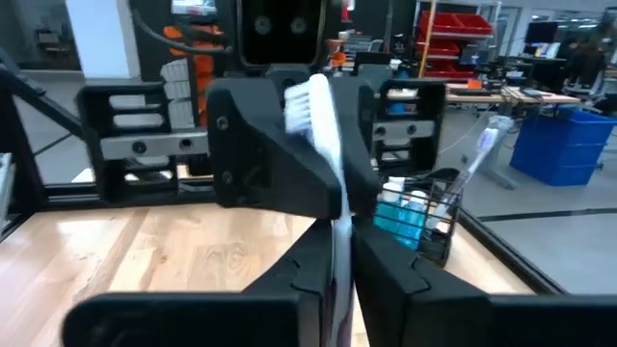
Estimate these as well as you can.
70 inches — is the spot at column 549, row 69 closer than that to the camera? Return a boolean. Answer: False
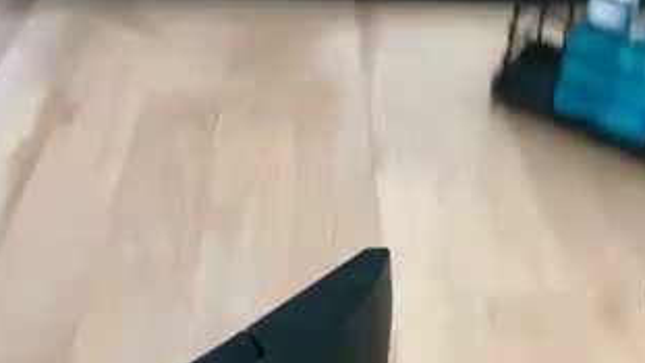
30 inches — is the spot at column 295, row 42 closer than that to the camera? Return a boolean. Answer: True
